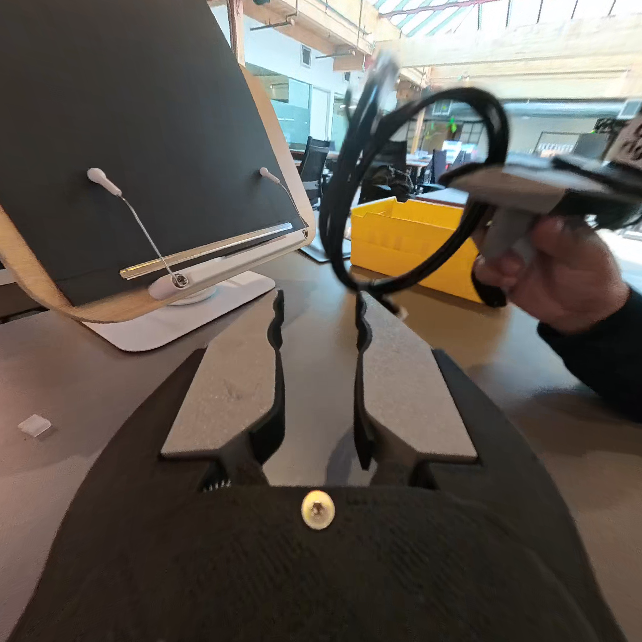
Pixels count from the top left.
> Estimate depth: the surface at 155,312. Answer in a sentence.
The surface at 155,312 has a depth from the camera of 335 mm.
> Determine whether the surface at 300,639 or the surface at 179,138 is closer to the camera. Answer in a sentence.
Out of the surface at 300,639 and the surface at 179,138, closest to the camera is the surface at 300,639.
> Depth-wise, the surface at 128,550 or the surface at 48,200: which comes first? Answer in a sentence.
Of the surface at 128,550 and the surface at 48,200, the one in front from the camera's view is the surface at 128,550.
